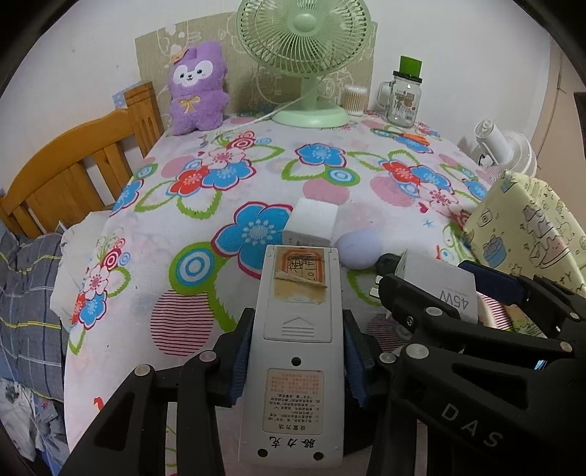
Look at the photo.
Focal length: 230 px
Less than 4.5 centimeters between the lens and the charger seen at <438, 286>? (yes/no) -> No.
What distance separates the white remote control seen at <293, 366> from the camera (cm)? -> 9.0 centimeters.
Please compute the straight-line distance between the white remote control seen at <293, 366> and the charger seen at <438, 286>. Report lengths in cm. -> 9.3 centimeters.
